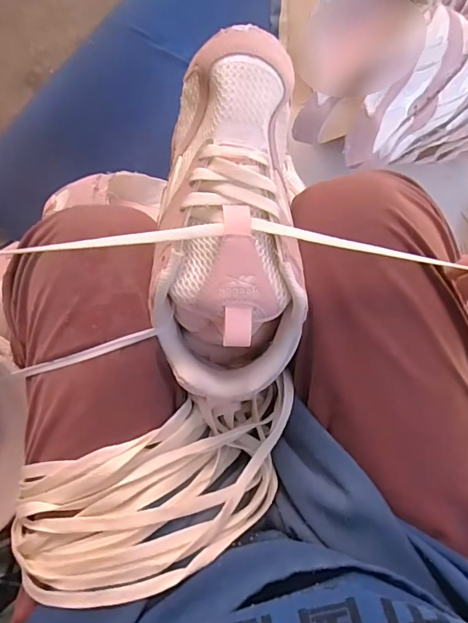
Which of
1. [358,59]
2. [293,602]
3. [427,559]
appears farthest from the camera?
[358,59]

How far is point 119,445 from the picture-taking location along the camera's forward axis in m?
0.277

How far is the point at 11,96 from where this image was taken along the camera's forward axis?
695 mm

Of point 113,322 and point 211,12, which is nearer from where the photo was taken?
point 113,322

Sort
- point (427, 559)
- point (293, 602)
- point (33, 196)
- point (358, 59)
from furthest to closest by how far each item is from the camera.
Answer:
1. point (33, 196)
2. point (358, 59)
3. point (427, 559)
4. point (293, 602)

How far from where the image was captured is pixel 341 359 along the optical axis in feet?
0.921

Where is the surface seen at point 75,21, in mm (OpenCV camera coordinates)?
(-254, -465, 722)

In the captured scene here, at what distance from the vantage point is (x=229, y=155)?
25.8cm

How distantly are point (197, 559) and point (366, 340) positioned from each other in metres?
0.166

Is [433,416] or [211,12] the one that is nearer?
[433,416]

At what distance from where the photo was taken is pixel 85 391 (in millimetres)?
282

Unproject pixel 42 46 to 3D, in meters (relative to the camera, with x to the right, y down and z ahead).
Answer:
(-0.301, -0.417, 0.709)

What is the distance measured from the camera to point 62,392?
0.940 ft

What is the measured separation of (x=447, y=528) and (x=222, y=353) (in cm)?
18.3

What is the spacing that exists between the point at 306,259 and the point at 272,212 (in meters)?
0.043

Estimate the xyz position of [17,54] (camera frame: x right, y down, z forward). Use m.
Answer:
(-0.335, -0.400, 0.700)

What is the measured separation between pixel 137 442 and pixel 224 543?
8.2 cm

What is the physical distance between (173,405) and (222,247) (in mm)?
118

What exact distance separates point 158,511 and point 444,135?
0.576 m

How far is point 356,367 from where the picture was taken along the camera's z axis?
0.278 m

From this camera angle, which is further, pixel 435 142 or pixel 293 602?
pixel 435 142

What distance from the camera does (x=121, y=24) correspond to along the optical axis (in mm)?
652

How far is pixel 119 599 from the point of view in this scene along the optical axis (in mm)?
259
